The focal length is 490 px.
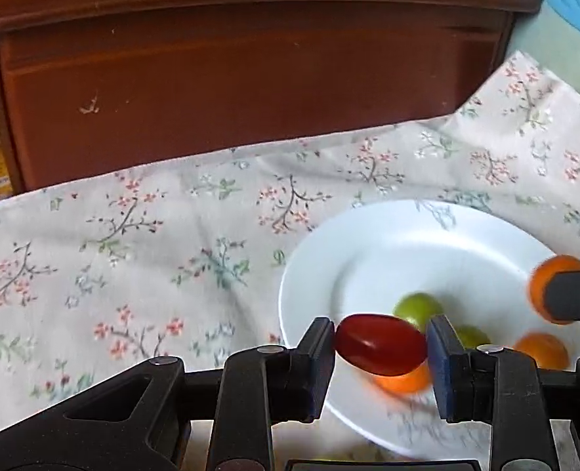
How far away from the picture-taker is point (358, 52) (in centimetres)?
37.1

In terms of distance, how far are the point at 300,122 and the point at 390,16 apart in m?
0.11

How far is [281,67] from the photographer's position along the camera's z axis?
35.6 centimetres

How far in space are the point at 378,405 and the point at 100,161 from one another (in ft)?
0.85

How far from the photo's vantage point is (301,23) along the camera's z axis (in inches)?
13.20

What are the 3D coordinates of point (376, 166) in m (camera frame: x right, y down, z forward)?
(0.072, -0.058, 0.407)

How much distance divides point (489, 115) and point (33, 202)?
1.320ft

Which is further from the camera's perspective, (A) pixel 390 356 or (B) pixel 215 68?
(B) pixel 215 68

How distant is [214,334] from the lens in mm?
270

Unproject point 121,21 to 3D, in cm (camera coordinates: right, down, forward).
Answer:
(-11.5, -13.5, 28.6)

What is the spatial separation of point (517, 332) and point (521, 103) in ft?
0.76

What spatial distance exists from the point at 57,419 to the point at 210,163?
313mm

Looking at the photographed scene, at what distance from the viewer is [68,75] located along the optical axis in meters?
0.30

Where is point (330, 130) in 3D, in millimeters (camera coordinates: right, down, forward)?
(34, -90, 417)

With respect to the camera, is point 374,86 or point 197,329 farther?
point 374,86

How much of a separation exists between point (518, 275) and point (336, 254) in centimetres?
12.7

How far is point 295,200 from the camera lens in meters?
0.36

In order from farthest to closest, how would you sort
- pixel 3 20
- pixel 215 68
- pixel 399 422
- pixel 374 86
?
pixel 374 86, pixel 215 68, pixel 3 20, pixel 399 422

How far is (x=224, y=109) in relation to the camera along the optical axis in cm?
36.3

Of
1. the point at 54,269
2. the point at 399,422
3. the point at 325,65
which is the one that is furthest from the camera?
the point at 325,65

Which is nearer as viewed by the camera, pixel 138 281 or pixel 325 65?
pixel 138 281

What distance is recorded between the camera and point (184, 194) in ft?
1.16

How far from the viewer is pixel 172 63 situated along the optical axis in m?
0.32
